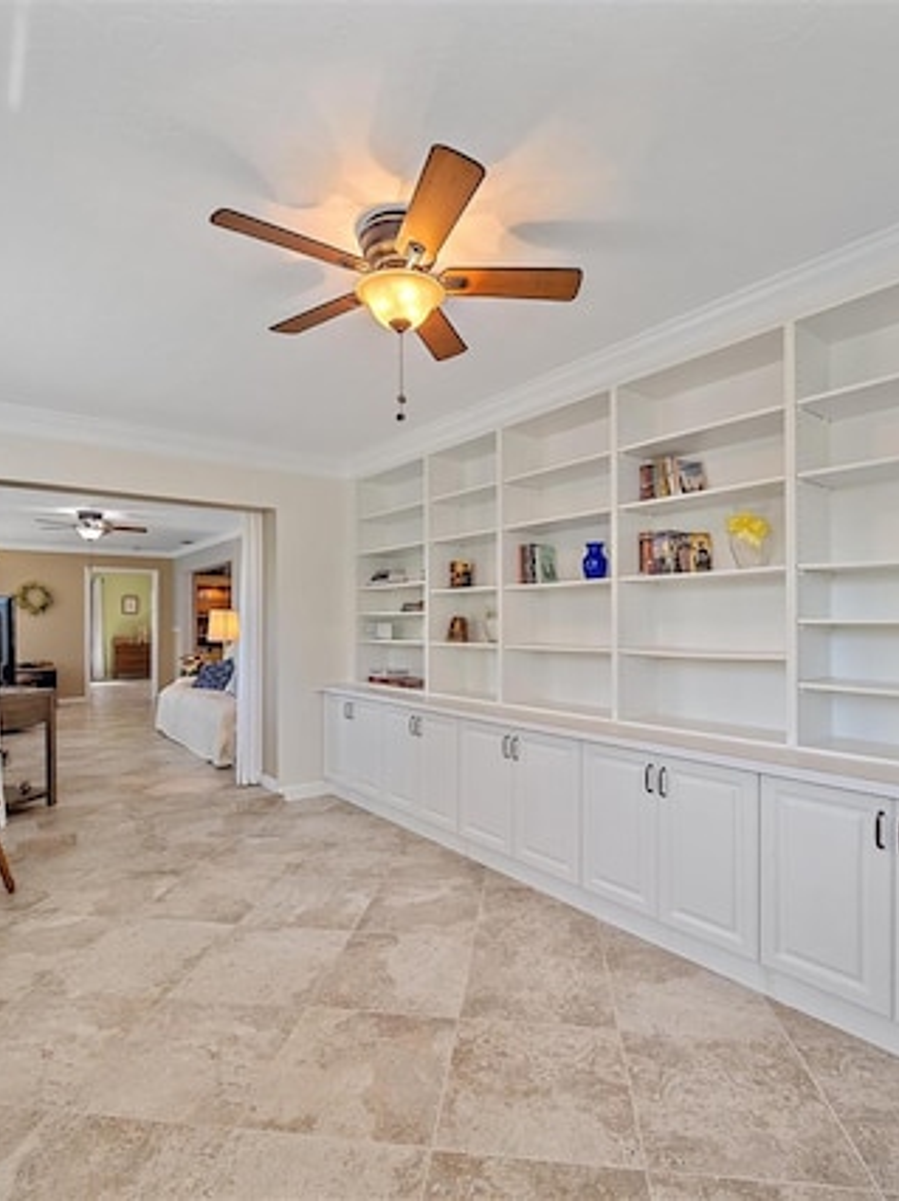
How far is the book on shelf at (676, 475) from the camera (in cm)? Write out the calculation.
Edge pixels: (638, 481), (705, 470)
Real size ≈ 29.7 cm
Size in the image = √((705 − 638)² + (481 − 470)²) = 68 px
Focal length ≈ 690 px
Depth = focal length × real size ÷ size in the image = 690 × 29.7 ÷ 68 = 301.4 cm
